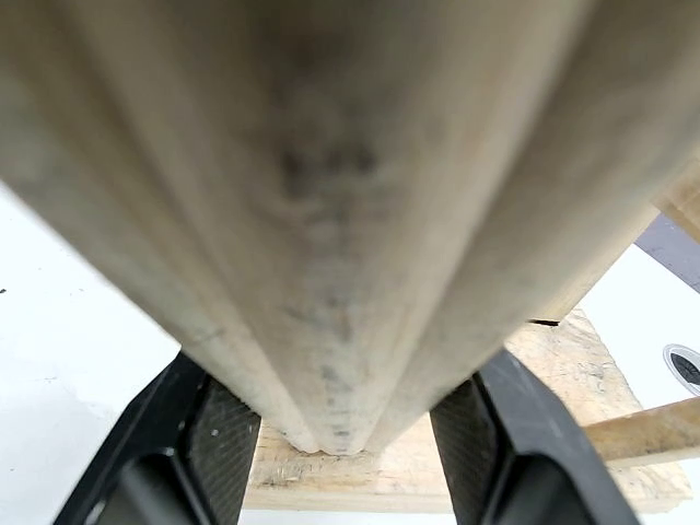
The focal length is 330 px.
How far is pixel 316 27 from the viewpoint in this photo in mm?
25

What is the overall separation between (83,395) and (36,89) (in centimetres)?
17.6

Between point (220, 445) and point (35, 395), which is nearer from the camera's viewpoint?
point (220, 445)

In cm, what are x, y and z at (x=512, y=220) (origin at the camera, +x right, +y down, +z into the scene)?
(1.8, -0.7, 3.7)

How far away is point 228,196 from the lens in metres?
0.034

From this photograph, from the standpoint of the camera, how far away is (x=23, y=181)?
0.109ft

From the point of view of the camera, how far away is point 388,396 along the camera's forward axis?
0.068 metres

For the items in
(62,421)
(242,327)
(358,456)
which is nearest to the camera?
(242,327)

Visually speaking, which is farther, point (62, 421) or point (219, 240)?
point (62, 421)

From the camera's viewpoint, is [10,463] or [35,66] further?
[10,463]

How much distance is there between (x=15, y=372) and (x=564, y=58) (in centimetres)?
22.9

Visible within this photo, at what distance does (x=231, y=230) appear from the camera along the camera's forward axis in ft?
0.120

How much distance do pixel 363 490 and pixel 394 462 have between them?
0.043ft

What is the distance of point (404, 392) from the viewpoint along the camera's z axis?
0.067 meters

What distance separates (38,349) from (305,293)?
0.651 feet

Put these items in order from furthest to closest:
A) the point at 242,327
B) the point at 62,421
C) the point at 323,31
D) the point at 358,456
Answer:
1. the point at 62,421
2. the point at 358,456
3. the point at 242,327
4. the point at 323,31

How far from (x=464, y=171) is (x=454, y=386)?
50mm

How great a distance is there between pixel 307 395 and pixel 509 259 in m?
0.044

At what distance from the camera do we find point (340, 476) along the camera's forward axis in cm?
10.6

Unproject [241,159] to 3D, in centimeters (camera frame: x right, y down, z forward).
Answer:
(-1.0, -1.2, 3.1)

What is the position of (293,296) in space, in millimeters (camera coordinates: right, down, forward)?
(-7, 2, 44)

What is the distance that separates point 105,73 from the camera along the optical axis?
0.028 metres

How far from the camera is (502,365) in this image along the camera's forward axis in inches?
2.54
